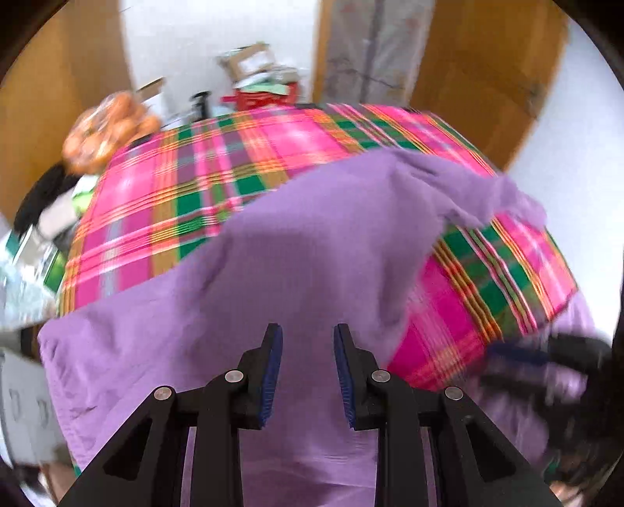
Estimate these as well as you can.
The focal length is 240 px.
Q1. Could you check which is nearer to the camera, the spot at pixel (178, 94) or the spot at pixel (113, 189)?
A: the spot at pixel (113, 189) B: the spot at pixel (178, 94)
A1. A

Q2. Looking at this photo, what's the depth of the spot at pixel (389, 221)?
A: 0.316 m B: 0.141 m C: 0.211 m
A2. C

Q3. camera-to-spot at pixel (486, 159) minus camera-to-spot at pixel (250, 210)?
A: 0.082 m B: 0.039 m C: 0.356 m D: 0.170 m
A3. D

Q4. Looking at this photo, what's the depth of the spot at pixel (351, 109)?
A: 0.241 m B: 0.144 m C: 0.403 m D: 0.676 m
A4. C

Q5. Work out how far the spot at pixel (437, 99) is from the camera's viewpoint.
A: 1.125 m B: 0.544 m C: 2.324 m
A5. A

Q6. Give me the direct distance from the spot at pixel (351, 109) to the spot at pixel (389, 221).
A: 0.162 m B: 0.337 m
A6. B

